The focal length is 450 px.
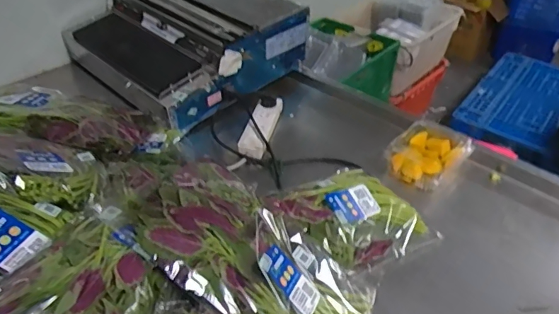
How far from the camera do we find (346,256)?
0.71m

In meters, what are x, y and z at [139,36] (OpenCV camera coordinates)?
(-0.333, -0.286, 1.064)

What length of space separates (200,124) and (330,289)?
1.648 feet

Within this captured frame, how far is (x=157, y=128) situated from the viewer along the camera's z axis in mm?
949

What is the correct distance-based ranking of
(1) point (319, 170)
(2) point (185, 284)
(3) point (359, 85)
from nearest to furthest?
(2) point (185, 284)
(1) point (319, 170)
(3) point (359, 85)

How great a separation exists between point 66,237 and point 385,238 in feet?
1.61

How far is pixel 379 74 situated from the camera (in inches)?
74.65

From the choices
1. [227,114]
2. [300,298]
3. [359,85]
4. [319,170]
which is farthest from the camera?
[359,85]

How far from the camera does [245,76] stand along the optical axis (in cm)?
107.1

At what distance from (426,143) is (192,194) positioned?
0.57 m

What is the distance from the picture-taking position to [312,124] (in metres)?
1.16

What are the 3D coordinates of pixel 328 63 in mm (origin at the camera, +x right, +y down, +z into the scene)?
(193, -368, 1764)

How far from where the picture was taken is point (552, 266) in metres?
0.77

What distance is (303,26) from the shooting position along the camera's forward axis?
113.7 cm

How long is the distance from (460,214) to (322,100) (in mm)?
548

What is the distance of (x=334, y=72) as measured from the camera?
1.76 metres

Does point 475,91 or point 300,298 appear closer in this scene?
point 300,298

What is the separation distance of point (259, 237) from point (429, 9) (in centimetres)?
188.9

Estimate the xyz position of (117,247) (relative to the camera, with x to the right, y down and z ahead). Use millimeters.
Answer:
(-196, 110, 546)

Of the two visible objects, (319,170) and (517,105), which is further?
(517,105)

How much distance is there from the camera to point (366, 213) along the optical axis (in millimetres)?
788

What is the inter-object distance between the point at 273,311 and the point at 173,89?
57.6cm

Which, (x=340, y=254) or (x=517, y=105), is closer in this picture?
(x=340, y=254)
